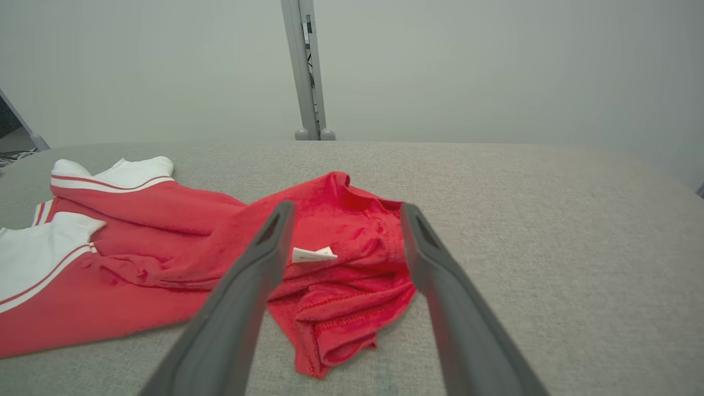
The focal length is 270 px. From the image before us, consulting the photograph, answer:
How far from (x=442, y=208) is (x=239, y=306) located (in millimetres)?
230

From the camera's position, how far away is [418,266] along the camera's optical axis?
0.08 meters

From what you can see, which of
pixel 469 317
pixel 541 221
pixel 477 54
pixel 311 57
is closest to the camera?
pixel 469 317

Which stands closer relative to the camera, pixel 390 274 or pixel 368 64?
pixel 390 274

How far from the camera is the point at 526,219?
0.25 meters

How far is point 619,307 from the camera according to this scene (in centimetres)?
17.6

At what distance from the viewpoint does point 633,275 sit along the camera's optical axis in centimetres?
19.5

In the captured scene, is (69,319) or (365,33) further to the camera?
(365,33)

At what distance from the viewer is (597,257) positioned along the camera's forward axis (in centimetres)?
21.0

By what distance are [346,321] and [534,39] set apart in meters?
0.64

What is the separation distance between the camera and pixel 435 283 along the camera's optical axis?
75 mm

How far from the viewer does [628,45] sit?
1.615ft

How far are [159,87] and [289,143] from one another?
1.784 ft

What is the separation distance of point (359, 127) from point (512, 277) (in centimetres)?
56.1

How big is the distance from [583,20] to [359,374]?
2.304ft

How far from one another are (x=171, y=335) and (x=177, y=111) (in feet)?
2.44

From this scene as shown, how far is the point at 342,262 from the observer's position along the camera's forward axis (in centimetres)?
17.4

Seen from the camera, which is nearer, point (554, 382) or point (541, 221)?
point (554, 382)

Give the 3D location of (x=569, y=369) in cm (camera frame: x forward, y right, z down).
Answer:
(15.1, 13.1, 10.5)

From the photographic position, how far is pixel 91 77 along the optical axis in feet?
2.32

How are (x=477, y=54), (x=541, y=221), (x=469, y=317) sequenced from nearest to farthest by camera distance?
1. (x=469, y=317)
2. (x=541, y=221)
3. (x=477, y=54)

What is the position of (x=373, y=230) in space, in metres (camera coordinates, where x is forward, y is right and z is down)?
(0.184, 0.016, 0.025)

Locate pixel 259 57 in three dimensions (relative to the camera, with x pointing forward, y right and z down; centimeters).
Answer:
(62.1, -21.2, -31.9)
